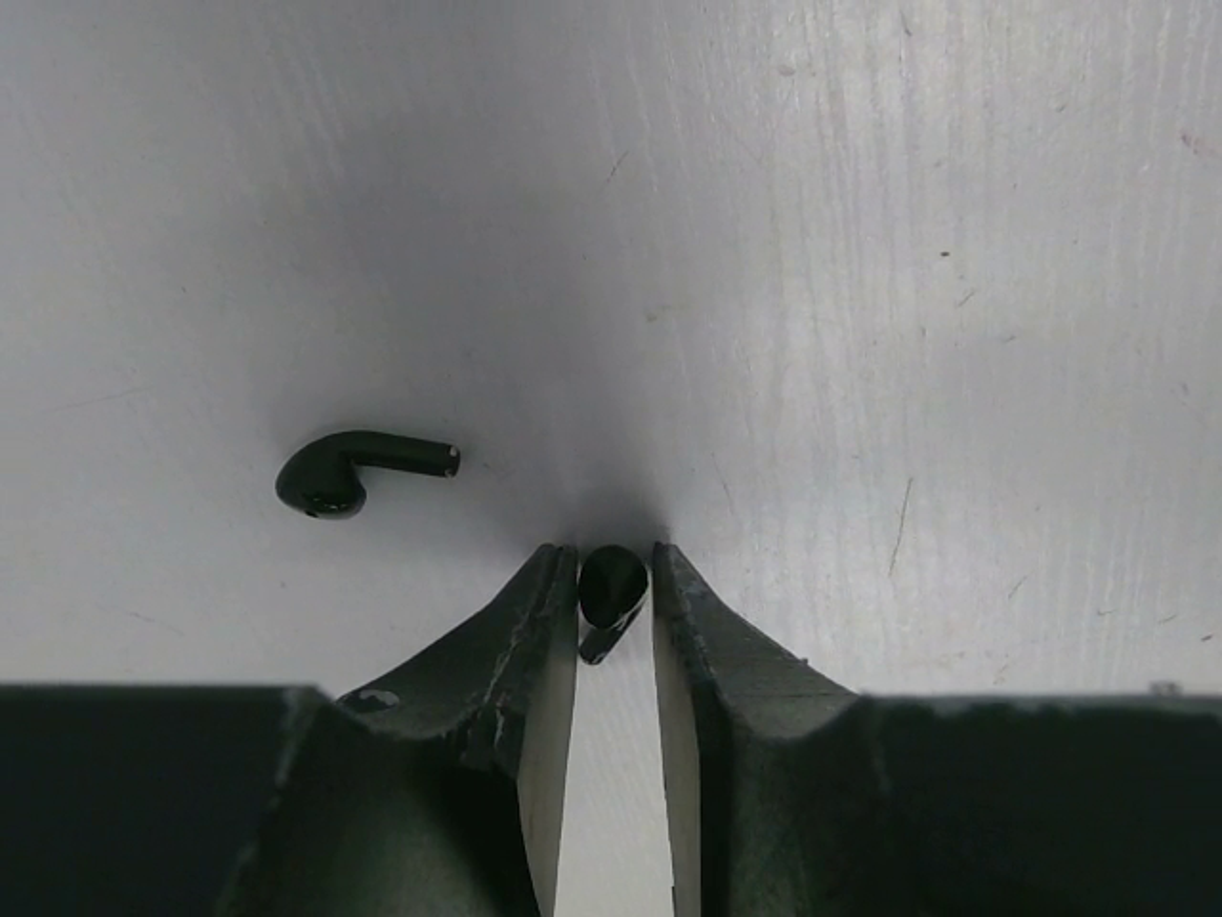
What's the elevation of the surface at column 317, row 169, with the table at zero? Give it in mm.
0mm
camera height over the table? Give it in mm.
117mm
